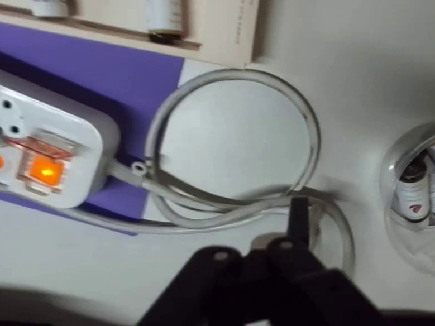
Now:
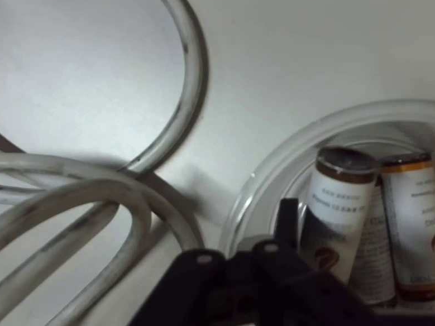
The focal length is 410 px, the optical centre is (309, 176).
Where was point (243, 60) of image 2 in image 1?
[335, 109]
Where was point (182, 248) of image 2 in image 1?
[335, 219]
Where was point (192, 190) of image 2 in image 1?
[328, 188]
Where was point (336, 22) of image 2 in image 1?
[382, 71]
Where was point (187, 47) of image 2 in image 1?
[305, 115]
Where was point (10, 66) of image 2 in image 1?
[204, 156]
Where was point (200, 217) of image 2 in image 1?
[337, 201]
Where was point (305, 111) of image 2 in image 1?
[378, 126]
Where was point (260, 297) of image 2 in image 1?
on the gripper
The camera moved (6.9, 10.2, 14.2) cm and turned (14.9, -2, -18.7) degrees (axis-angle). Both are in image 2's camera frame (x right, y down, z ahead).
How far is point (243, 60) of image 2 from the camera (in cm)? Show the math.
In image 1: (335, 109)
Lens distortion: small
Without the rotation = (335, 109) rotated by (-14.9, 2, 18.7) degrees = (352, 229)
Parallax in y = 229 - 60 = 169 px
Pixels from centre = 229 - 176 = 53 px
Depth = (focal length * move down - pixels from centre * move ahead) / parallax = (410 * 10.2 - 53 * 14.2) / 169 = (4182 - 752.6) / 169 = 3429.4 / 169 = 20.3 cm
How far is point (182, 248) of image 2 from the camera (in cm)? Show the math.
In image 1: (335, 219)
Lens distortion: small
Without the rotation = (335, 219) rotated by (-14.9, 2, 18.7) degrees = (317, 340)
Parallax in x = 317 - 182 = 135 px
Pixels from centre = 317 - 309 = 8 px
Depth = (focal length * move right - pixels from centre * move ahead) / parallax = (410 * 6.9 - 8 * 14.2) / 135 = (2829 - 113.6) / 135 = 2715.4 / 135 = 20.1 cm
